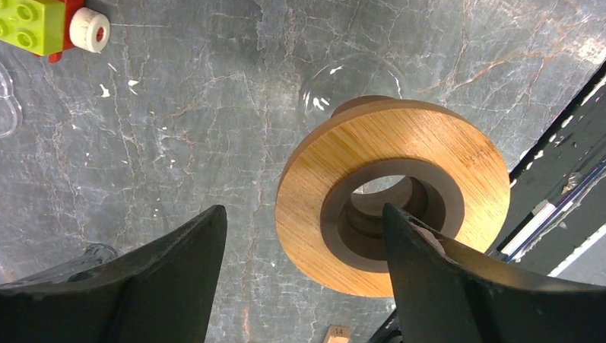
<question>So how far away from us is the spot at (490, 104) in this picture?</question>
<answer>about 0.264 m</answer>
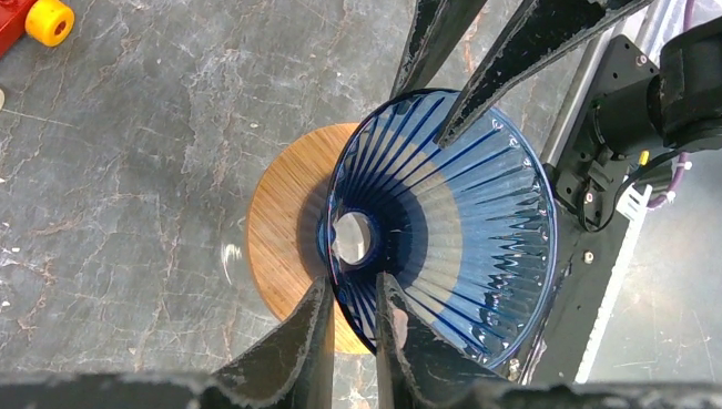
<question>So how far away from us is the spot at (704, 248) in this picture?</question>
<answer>about 0.511 m</answer>
